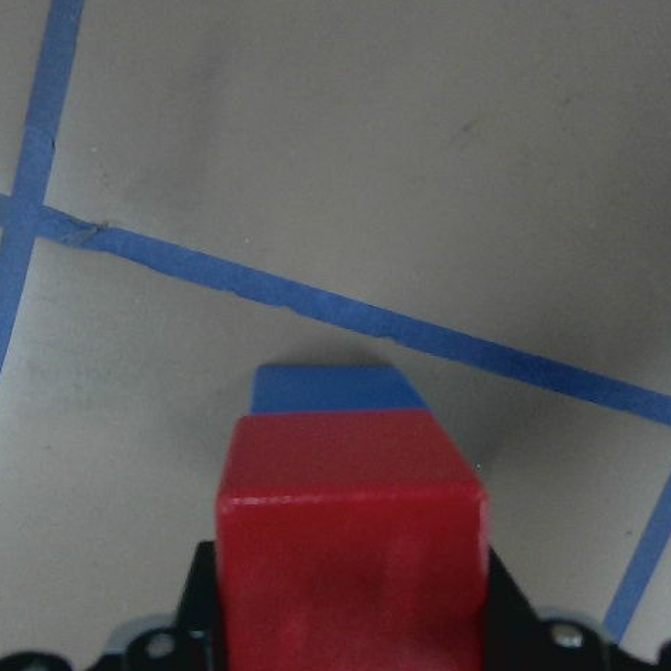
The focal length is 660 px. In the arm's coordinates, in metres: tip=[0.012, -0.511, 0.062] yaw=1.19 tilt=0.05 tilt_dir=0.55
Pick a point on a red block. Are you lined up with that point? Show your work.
Red block: at (354, 534)
Where the gripper would land: (340, 574)
Gap right in the image ≈ -0.001 m
Gap up in the image ≈ 0.026 m
Image right, in the arm's axes = (cos(yaw), sin(yaw)) = (cos(1.19), sin(1.19)) = (0.372, 0.928)
Image up, in the arm's axes = (-sin(yaw), cos(yaw)) = (-0.928, 0.372)
Move = gap right × image right + gap up × image up = -0.001 × (0.372, 0.928) + 0.026 × (-0.928, 0.372) = (-0.025, 0.009) m
Target = tip + move = (0.012, -0.511) + (-0.025, 0.009) = (-0.013, -0.502) m
Distance to move = √((-0.025)² + 0.009²) = 0.027 m
Lined up (within 0.02 m)? 0.027 ≥ 0.02, so no
